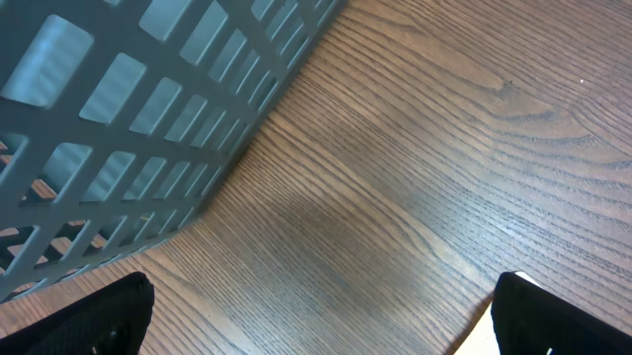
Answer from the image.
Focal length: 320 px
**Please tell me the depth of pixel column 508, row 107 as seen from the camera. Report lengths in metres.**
0.239 metres.

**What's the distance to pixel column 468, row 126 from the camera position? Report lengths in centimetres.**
24.3 centimetres.

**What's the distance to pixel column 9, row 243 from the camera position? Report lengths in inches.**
4.9 inches.

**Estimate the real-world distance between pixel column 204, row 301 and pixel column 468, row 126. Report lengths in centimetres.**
25.7 centimetres.

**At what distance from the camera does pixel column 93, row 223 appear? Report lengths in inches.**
5.6 inches.

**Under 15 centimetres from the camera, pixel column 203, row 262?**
No.

